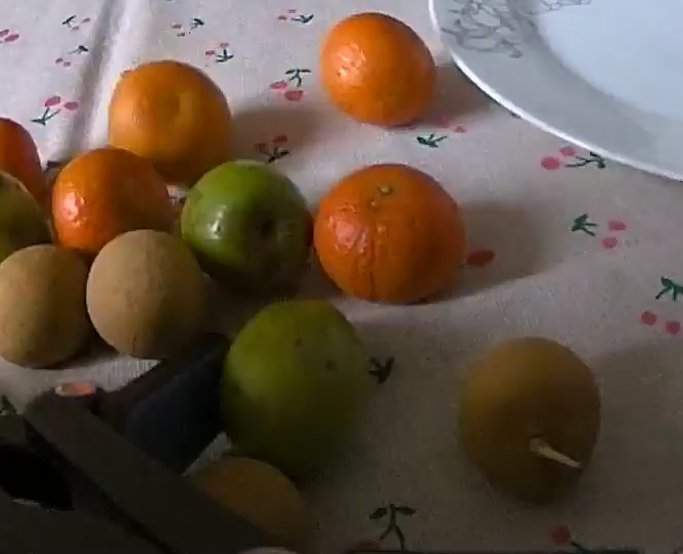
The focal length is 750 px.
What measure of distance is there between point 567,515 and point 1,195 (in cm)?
14.3

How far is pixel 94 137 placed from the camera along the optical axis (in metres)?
0.23

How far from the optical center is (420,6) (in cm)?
26.9

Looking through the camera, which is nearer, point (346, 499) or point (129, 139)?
point (346, 499)

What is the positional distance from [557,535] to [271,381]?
2.33 inches

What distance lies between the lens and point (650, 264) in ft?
0.55

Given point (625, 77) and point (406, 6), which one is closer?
point (625, 77)

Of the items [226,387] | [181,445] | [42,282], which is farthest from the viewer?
[42,282]

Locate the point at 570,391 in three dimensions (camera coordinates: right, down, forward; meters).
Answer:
(0.039, 0.020, 0.127)

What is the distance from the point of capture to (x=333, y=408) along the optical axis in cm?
13.9

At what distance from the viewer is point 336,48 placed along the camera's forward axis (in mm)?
211

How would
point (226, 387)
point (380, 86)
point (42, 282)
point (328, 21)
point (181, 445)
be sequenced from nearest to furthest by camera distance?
point (181, 445)
point (226, 387)
point (42, 282)
point (380, 86)
point (328, 21)

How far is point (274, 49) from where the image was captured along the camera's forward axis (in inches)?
10.12

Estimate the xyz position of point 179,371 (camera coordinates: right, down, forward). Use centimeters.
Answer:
(-2.6, 1.6, 12.1)

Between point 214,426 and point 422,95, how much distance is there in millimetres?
119

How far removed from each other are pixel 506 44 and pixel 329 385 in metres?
0.14

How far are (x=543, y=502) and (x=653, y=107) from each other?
12.9cm

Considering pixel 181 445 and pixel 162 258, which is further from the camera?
pixel 162 258

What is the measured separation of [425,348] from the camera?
16.4 cm

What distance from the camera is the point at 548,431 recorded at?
0.408 ft

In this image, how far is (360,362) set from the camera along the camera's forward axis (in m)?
0.15

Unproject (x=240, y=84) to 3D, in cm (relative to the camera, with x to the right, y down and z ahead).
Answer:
(-3.4, -6.2, 24.5)
